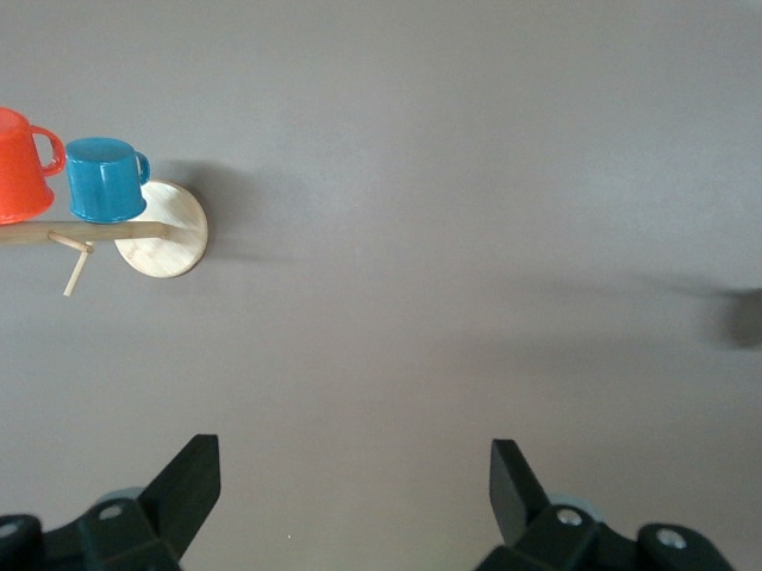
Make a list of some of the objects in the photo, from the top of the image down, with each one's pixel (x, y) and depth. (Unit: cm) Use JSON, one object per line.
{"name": "blue mug", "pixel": [106, 176], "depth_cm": 46.6}
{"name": "red mug", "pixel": [25, 194], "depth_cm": 36.2}
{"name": "wooden mug rack", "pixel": [168, 239], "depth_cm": 61.7}

